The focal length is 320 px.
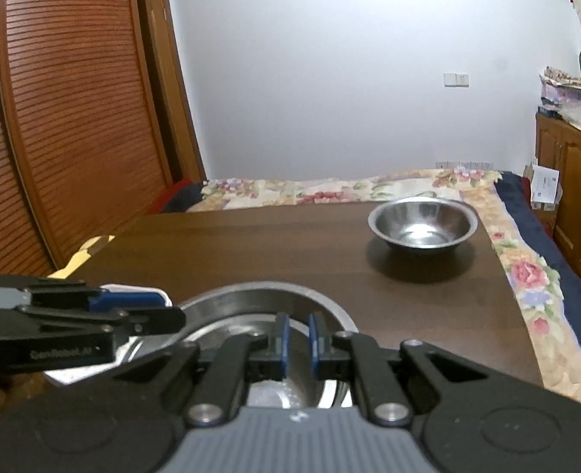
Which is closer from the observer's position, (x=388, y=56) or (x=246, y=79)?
(x=388, y=56)

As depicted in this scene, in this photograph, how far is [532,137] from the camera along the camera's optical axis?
1.615 metres

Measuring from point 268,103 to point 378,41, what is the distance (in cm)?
89.3

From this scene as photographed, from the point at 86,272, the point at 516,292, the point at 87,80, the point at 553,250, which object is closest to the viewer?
the point at 86,272

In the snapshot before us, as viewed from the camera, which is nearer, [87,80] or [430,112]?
[87,80]

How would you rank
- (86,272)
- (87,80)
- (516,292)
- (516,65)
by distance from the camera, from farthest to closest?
(516,65) → (87,80) → (516,292) → (86,272)

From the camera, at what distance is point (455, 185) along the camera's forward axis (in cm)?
116.3

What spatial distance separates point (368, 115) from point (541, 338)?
71.45 inches

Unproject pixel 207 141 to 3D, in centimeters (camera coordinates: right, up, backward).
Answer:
(-67.9, 76.9, -243.3)

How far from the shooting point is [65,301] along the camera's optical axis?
0.599ft

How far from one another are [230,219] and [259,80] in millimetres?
1867

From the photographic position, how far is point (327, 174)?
7.425ft

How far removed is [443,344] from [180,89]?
246.5 cm

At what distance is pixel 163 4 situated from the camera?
5.911 feet

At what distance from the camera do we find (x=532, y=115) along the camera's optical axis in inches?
60.86

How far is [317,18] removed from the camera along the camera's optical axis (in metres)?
1.735

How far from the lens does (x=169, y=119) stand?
1.339 m

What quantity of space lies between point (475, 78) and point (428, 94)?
1.155 ft

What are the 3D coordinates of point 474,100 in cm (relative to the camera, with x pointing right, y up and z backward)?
(119.0, 89.8, -167.2)

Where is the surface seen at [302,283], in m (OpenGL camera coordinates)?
(0.013, -0.052, -0.348)

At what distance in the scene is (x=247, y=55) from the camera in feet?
6.548

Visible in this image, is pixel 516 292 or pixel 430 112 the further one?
pixel 430 112

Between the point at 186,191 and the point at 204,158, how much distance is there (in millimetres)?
1173
